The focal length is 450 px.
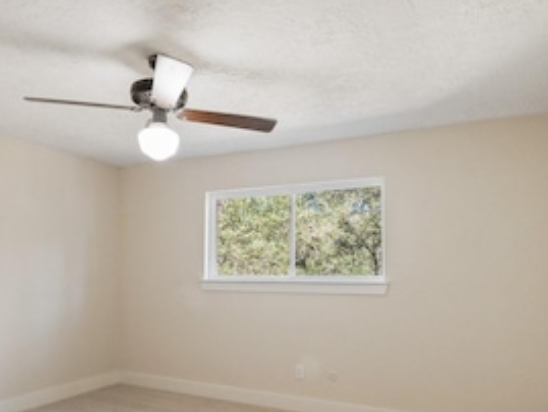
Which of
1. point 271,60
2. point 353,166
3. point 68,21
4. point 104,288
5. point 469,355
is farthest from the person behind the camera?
point 104,288

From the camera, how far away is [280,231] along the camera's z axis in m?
4.22

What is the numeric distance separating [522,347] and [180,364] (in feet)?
10.0

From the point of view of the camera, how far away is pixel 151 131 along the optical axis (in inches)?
94.8

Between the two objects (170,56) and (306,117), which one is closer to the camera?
(170,56)

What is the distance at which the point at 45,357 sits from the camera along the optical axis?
394 cm

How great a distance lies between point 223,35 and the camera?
7.59 feet

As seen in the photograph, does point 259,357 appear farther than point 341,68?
Yes

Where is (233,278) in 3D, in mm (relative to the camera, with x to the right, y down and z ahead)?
(-411, 739, 4263)

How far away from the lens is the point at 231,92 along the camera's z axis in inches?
118

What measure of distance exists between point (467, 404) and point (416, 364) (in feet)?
1.50

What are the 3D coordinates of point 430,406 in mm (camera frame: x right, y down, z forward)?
(1222, 1594, 3332)

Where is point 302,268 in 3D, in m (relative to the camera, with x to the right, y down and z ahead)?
(0.25, 0.61, 4.06)

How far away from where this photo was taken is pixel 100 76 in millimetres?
2718

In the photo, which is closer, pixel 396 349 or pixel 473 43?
pixel 473 43

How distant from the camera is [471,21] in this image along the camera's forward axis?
2.24m

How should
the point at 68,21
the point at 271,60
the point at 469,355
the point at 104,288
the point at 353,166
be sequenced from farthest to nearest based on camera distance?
the point at 104,288
the point at 353,166
the point at 469,355
the point at 271,60
the point at 68,21

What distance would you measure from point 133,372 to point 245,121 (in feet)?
10.9

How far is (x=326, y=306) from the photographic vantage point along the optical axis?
3.81 m

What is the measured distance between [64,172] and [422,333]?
3588 mm

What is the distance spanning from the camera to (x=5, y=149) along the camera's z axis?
3837 millimetres

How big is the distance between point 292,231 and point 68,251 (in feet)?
7.30

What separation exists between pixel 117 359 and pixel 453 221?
144 inches
